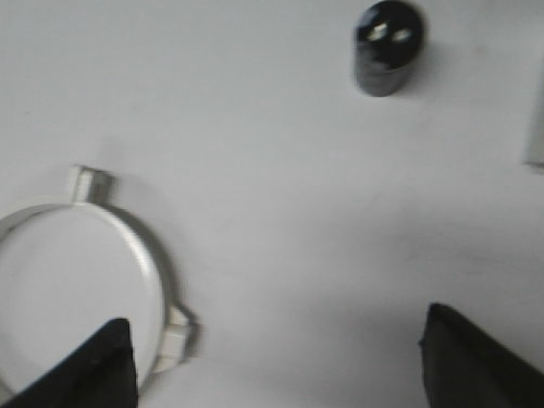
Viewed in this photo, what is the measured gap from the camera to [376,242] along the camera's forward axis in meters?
0.271

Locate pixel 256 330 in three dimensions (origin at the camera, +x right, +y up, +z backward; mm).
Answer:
(-8, -65, -275)

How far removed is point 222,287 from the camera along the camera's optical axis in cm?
27.8

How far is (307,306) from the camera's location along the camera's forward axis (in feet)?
0.896

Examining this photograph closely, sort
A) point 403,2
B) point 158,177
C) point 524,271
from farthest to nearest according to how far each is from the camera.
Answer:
point 158,177
point 524,271
point 403,2

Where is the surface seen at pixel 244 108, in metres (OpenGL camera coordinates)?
(-0.015, 0.051, -0.283)

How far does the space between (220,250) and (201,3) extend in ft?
0.434

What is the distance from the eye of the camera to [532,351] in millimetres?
261

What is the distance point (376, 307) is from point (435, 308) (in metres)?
0.162

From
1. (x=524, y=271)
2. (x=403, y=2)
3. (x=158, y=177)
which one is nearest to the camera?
(x=403, y=2)

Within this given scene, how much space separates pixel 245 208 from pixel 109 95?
9.7 cm

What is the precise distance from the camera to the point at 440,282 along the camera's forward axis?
26.7cm

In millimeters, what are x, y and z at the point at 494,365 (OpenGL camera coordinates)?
(36, -26, -87)

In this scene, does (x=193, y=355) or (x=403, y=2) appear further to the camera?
(x=193, y=355)

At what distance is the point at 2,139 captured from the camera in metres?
0.297

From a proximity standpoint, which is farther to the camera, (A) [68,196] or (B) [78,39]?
(B) [78,39]

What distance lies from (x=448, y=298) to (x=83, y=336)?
18.9 centimetres

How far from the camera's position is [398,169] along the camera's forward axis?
272mm

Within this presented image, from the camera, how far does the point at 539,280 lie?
26.2 centimetres

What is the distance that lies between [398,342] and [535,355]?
0.065 meters

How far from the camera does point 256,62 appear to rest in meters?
0.284

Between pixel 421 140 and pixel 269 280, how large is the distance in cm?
10.5
